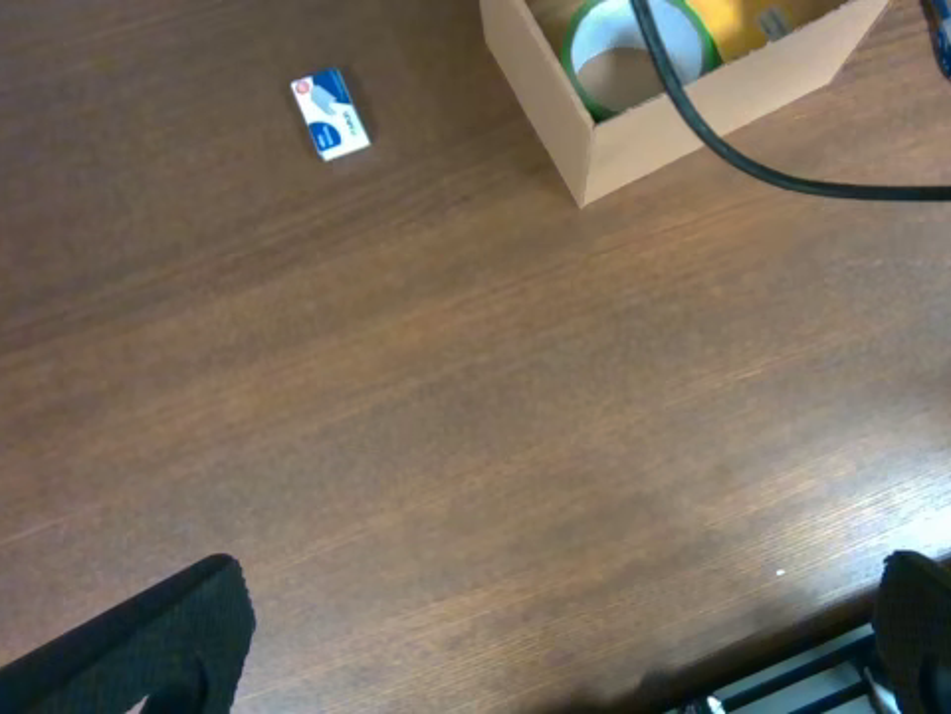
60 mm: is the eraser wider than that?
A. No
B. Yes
A
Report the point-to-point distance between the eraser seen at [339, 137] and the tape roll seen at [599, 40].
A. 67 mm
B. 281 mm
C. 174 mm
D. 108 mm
C
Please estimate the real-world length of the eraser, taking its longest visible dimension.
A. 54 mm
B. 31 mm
A
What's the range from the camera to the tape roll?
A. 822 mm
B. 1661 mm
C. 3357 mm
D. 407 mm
D
